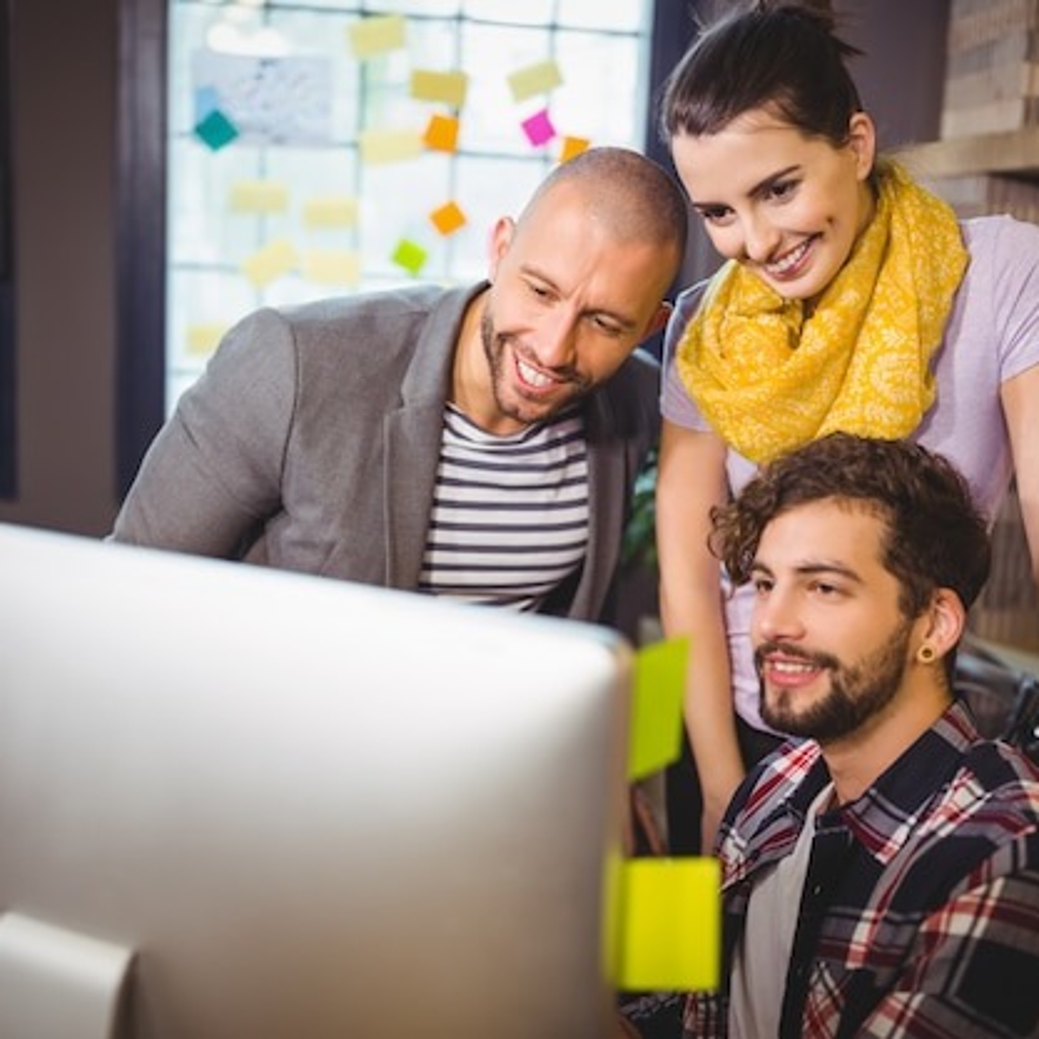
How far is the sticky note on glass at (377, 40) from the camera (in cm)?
349.8
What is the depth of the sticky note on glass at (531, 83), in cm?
355.1
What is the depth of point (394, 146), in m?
3.562
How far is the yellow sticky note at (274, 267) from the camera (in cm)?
361.1
